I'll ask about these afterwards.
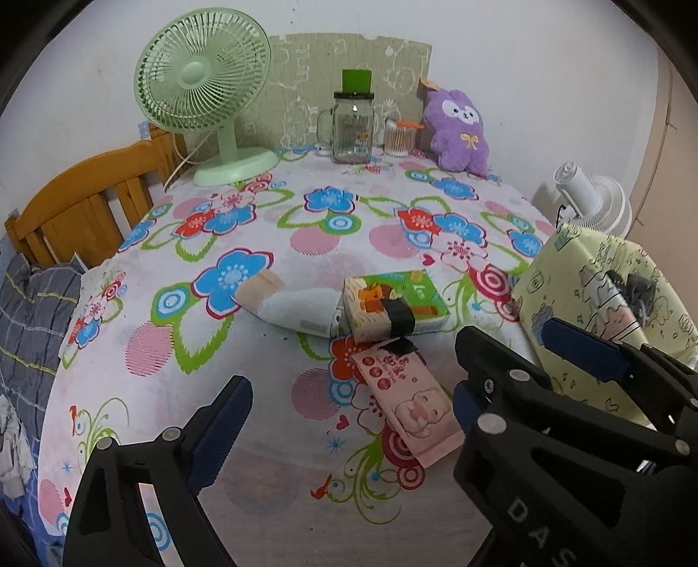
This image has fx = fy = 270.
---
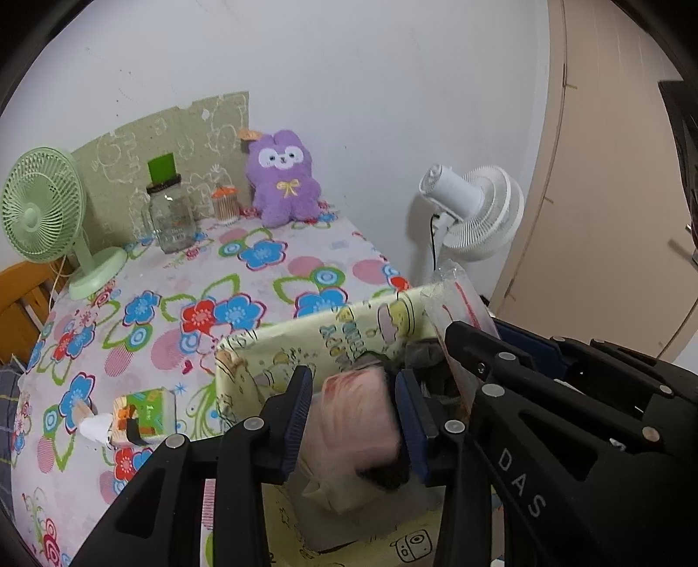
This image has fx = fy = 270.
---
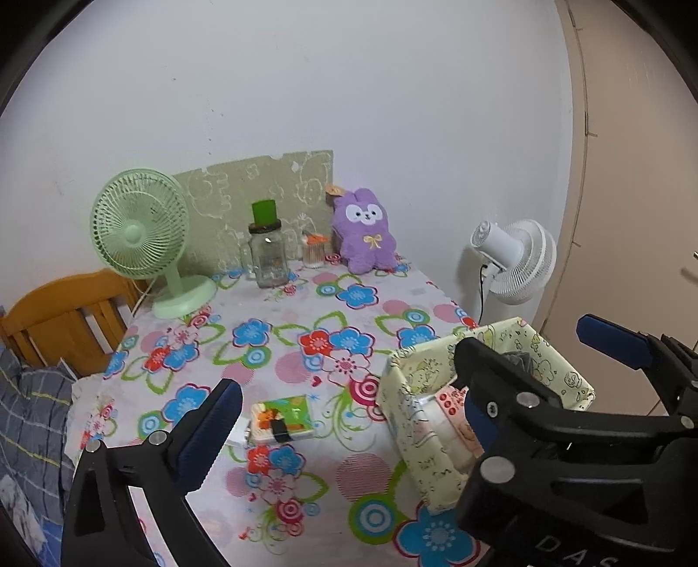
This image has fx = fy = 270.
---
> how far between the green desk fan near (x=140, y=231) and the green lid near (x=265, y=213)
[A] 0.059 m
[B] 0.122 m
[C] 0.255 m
C
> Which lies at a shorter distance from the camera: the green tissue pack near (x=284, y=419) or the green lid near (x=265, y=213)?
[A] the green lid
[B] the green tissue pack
B
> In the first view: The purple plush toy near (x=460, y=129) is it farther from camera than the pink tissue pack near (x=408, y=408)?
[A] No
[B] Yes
B
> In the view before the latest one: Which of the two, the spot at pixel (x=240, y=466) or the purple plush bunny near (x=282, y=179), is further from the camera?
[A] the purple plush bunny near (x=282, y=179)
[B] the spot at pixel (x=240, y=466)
A
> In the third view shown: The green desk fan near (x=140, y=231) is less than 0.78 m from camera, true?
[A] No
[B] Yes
B
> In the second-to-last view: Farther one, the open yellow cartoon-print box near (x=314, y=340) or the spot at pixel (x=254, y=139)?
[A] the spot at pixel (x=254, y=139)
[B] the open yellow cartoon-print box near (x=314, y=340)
A
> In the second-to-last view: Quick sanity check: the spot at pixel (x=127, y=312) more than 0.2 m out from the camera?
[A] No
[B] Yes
B
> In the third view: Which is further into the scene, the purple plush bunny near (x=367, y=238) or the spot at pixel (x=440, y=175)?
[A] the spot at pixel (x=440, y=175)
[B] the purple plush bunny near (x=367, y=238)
A
